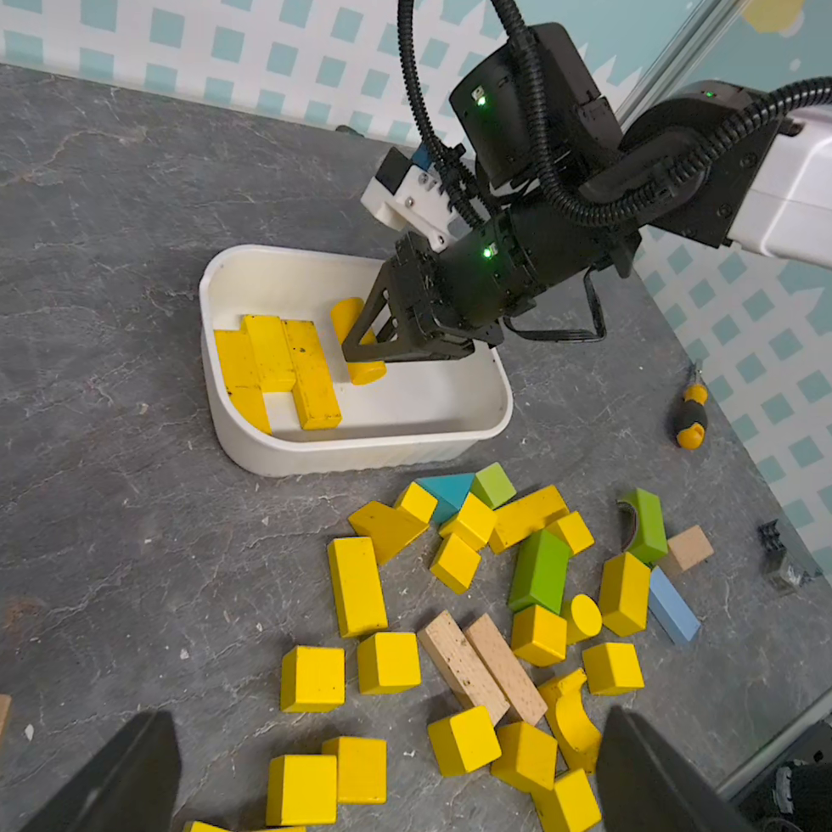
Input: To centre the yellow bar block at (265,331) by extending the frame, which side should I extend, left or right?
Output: left
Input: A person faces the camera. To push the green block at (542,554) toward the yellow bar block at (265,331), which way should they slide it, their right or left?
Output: right
